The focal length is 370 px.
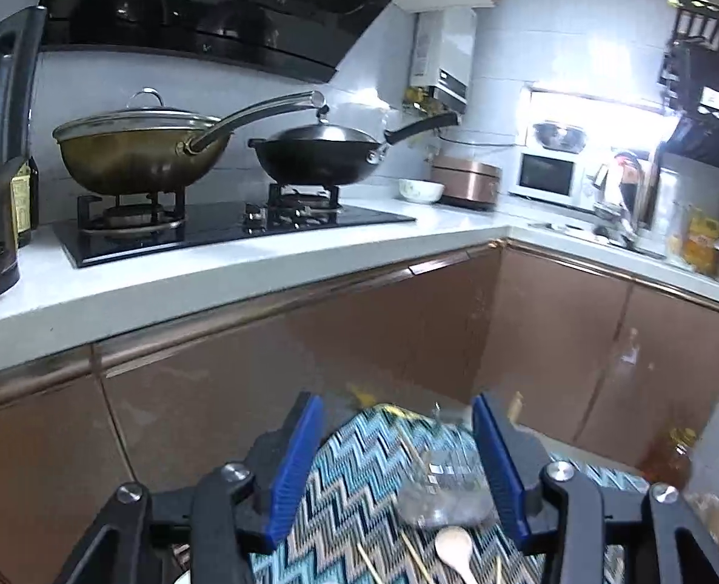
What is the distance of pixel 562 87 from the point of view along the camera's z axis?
1363 millimetres

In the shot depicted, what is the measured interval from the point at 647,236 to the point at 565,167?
485mm

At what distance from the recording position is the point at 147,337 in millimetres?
323

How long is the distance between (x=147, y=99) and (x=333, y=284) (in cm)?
67.1

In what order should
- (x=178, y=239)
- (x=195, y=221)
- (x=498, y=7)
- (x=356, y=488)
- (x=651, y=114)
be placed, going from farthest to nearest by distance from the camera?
(x=498, y=7)
(x=651, y=114)
(x=195, y=221)
(x=356, y=488)
(x=178, y=239)

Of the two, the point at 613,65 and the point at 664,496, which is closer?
the point at 664,496

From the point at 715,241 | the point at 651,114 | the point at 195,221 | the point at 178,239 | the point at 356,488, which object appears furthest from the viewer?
the point at 651,114

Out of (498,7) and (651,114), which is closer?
(651,114)

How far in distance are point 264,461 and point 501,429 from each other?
0.212 feet

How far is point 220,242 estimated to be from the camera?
1.537 feet

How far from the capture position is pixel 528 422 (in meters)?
1.22

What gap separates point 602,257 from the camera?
96.3 cm

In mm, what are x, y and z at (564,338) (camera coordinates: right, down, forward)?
(674, 153, 1088)

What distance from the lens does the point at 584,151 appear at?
1.36 m

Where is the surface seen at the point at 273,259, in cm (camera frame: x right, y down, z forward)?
(-10.1, -3.8, 42.7)

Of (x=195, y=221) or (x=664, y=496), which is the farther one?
(x=195, y=221)

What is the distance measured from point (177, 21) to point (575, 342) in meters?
1.44

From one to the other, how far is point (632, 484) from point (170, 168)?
0.95m

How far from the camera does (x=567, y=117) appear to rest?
141.7cm

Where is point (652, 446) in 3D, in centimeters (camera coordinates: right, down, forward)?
(100.9, 54.0, 91.4)

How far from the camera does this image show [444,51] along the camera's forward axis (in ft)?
4.27

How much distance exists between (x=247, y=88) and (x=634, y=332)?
4.479 ft

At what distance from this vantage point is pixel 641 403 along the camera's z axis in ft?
3.06
